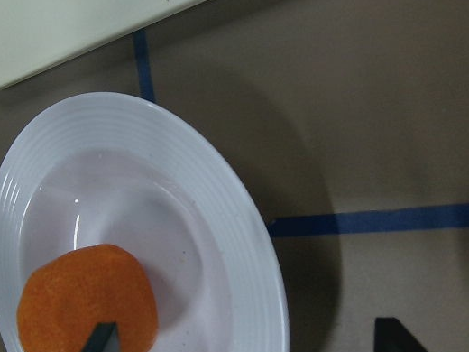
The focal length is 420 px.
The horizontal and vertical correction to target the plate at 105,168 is 8 cm left and 6 cm up.
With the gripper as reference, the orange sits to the left.
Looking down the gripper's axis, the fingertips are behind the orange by 5 cm.
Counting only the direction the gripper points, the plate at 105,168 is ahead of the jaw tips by 9 cm.
